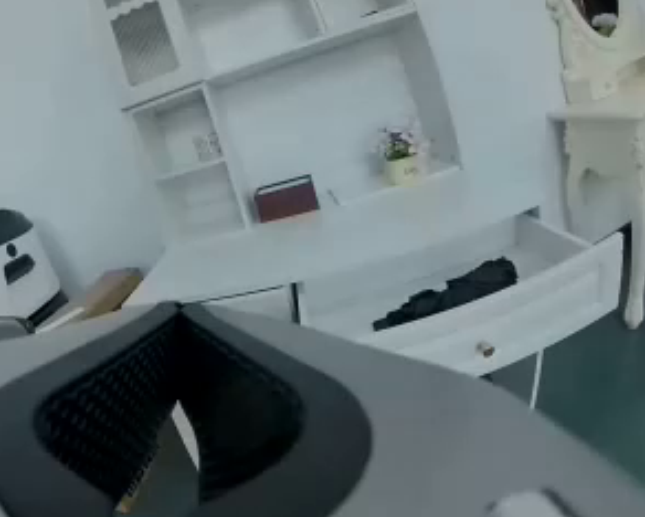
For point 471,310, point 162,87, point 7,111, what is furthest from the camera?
point 7,111

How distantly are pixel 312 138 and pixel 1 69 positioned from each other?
1458 millimetres

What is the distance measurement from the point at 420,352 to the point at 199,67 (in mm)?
891

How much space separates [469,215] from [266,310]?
499 millimetres

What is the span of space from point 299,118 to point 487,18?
2.742 feet

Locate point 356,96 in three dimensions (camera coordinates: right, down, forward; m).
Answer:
(0.151, -0.564, 1.148)

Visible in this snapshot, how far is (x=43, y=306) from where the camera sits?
1.001 metres

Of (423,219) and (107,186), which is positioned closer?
(423,219)

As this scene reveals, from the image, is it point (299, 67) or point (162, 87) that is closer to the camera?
point (162, 87)

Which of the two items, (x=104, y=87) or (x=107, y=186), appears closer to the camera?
(x=104, y=87)

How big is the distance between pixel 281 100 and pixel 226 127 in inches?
9.14

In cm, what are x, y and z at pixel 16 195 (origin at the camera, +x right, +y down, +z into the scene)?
(-138.4, -20.0, 110.1)

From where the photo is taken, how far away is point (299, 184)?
3.538ft

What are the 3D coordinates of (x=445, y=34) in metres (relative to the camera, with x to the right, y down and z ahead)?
(0.511, -0.762, 1.095)

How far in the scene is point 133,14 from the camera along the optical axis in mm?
711

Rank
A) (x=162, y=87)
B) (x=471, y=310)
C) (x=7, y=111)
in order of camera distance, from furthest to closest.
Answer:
(x=7, y=111), (x=162, y=87), (x=471, y=310)

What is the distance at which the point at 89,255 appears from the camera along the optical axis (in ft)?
4.105

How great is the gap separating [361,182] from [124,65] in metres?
0.916

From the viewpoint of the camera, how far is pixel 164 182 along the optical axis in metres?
1.024

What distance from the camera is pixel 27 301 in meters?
0.923

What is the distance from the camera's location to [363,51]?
1.088m

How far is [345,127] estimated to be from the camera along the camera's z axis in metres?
1.185

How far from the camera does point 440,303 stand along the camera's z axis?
65.4 centimetres
